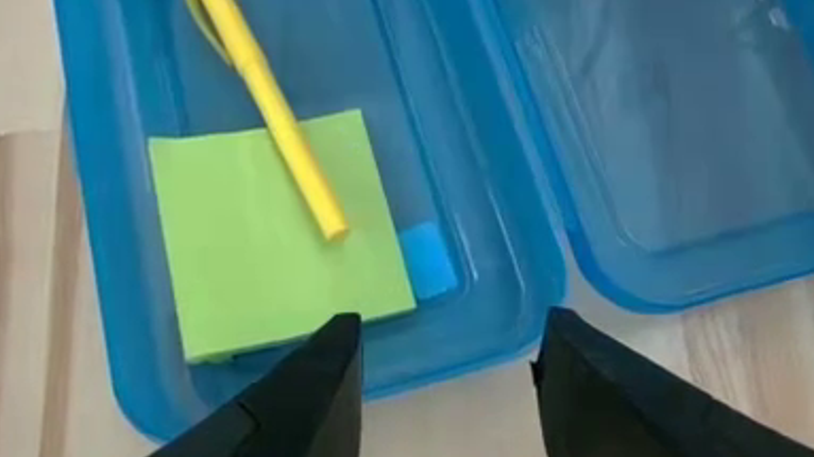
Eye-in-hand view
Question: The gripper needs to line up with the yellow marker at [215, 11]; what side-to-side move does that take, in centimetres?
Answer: left 7.4 centimeters

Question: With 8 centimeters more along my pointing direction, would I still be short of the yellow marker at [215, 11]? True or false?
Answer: true

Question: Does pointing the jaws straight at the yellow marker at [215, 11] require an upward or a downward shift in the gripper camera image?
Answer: up

